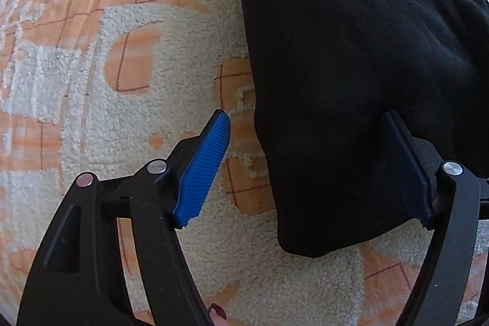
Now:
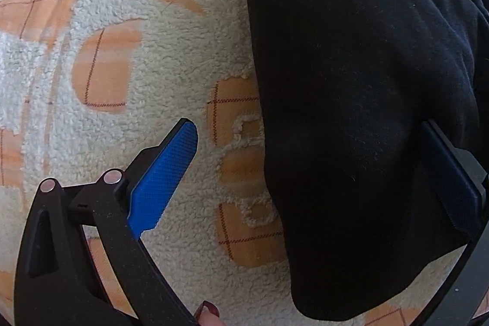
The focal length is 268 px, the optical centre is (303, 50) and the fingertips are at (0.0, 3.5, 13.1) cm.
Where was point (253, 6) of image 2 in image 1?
[244, 2]
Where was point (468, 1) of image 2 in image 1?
out of view
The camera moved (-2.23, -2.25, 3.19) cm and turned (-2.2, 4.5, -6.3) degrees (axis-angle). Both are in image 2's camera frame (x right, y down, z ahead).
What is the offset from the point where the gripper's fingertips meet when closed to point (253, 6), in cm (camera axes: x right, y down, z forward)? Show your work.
Match in image 1: (244, 2)
Lens distortion: small
Without the rotation = (244, 2) rotated by (2.2, -4.5, 6.3) degrees = (227, -17)
Parallax in x = 227 − 253 = -26 px
Pixels from centre = 227 − 303 = -76 px
Depth = (focal length × move right − pixels from centre × move ahead) / parallax = (268 × (-2.23) − (-76) × 3.19) / (-26) = (-597.64 − (-242.44)) / (-26) = -355.2 / (-26) = 13.7 cm
Right of the camera = (x − centre x) × depth / focal length = (253 − 303) × 13.7 / 268 = -2.6 cm
Down from the camera = (y − centre y) × depth / focal length = (6 − 50) × 13.7 / 268 = -2.2 cm
From the fingertips = (right, down, depth) − fingertips = (-2.6, -2.2, 13.7) − (0.0, 3.5, 13.1) = (-2.6, -5.7, 0.6) cm
Would closing now pinch that exact spot? no
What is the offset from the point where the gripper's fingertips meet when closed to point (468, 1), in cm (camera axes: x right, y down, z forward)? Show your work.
Match in image 1: out of view, so can't triangulate
Depth by eye ≈ 14.9 cm
Right of the camera ≈ 10.8 cm
Down from the camera ≈ -3.1 cm
From the fingertips = (right, down, depth) − fingertips = (10.8, -3.1, 14.9) − (0.0, 3.5, 13.1) = (10.8, -6.6, 1.8) cm
Would closing now pinch that exact spot? no
